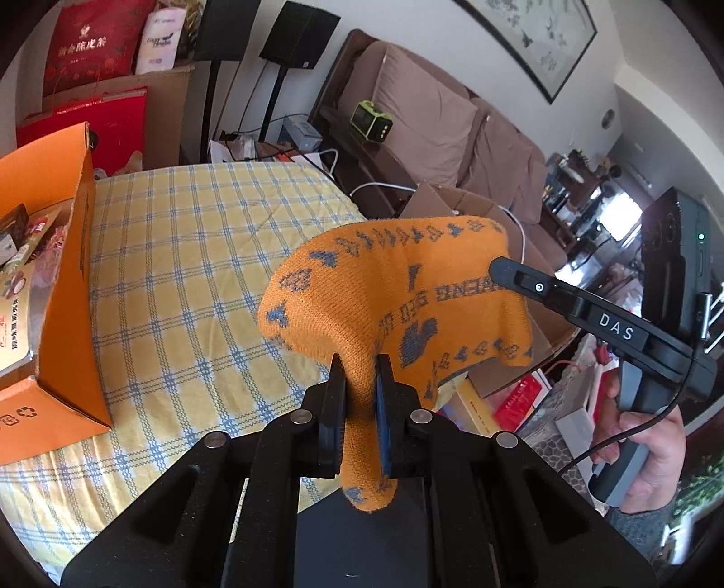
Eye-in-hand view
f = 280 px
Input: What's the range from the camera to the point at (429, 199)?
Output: 42.4 centimeters
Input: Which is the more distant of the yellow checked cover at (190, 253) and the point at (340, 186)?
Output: the point at (340, 186)
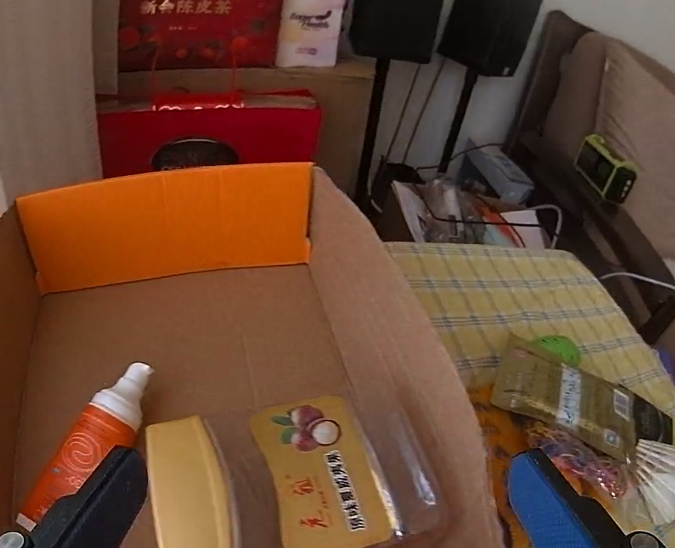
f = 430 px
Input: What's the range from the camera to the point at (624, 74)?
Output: 77.6 centimeters
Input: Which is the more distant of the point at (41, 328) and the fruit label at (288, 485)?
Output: the point at (41, 328)
